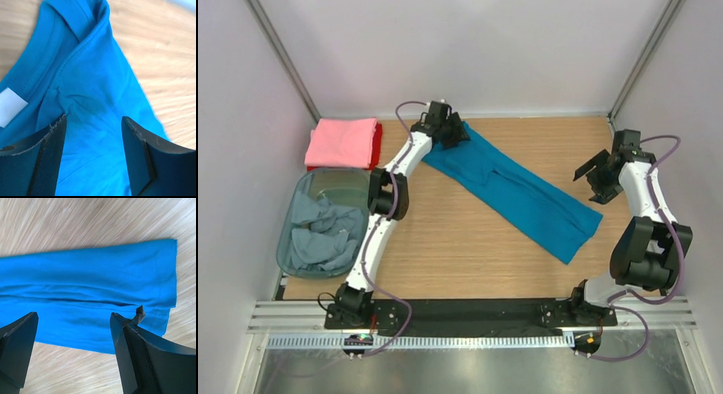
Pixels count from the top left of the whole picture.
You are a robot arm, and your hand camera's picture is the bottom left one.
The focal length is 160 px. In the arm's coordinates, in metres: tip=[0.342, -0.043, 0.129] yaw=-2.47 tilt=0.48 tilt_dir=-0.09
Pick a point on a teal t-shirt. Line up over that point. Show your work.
Teal t-shirt: at (67, 280)
Spot straight below the gripper: (100, 271)
Gap right in the picture ~ -0.052 m
Gap up in the picture ~ -0.022 m
Picture right, in the arm's axes = (cos(yaw), sin(yaw)) = (cos(-2.47), sin(-2.47)) = (-0.783, -0.622)
Picture up, in the arm's axes = (-sin(yaw), cos(yaw)) = (0.622, -0.783)
Move = gap right * picture right + gap up * picture up = -0.052 * (-0.783, -0.622) + (-0.022) * (0.622, -0.783) = (0.027, 0.050) m
Target = tip + move = (0.342, -0.043) + (0.027, 0.050) = (0.369, 0.007) m
Length of the move = sqrt(0.027**2 + 0.050**2) = 0.057 m
Lined up to begin with (within 0.02 m)? 0.057 >= 0.02, so no
